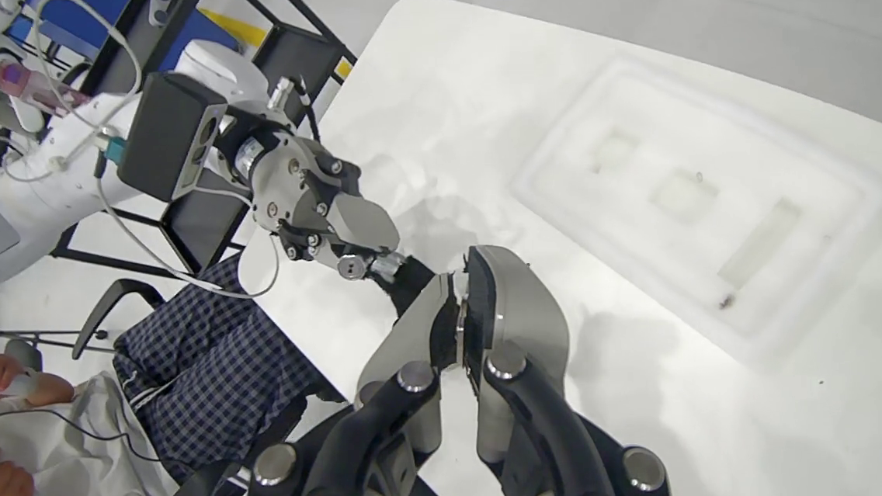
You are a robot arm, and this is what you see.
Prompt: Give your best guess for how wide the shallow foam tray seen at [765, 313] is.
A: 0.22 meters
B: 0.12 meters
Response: A

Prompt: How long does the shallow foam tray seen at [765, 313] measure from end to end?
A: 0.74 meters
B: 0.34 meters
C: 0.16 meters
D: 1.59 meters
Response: B

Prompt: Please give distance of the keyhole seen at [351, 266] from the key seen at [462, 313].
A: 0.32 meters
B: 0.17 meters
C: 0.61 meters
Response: B

